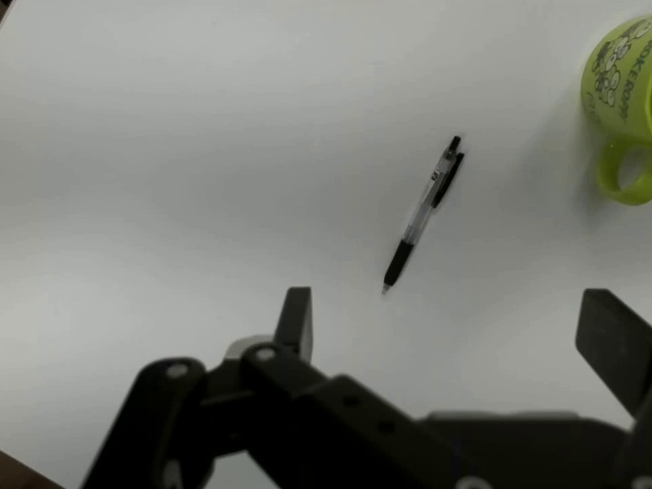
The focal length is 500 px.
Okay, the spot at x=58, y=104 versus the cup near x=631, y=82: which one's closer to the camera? Of the spot at x=58, y=104 and the cup near x=631, y=82, the camera is closer to the cup near x=631, y=82.
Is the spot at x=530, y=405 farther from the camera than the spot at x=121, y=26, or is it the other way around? Ranking the spot at x=530, y=405 and the spot at x=121, y=26 by depth, the farther comes out as the spot at x=530, y=405.
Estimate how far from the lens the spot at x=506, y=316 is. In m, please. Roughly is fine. The spot at x=506, y=316 sits 0.41 metres from the camera.
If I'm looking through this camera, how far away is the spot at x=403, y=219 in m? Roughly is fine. The estimated depth of the spot at x=403, y=219 from the camera is 0.39 metres.
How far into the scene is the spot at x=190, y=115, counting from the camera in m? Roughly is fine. The photo places the spot at x=190, y=115 at a depth of 0.37 metres.
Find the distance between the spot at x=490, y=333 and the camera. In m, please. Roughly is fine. The spot at x=490, y=333 appears at a camera distance of 0.42 metres.
